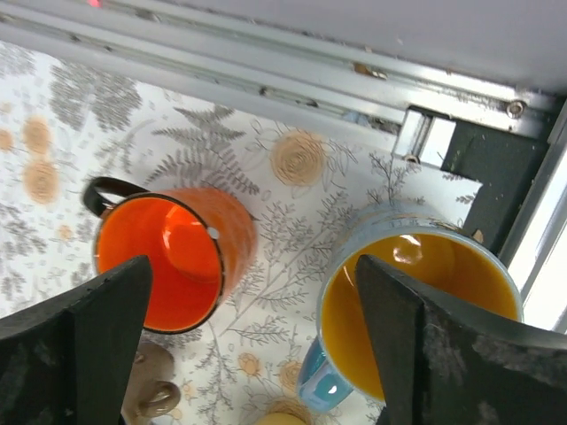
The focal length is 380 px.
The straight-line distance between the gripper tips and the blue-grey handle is 9.5 centimetres.
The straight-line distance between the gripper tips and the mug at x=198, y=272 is 17.1 centimetres.
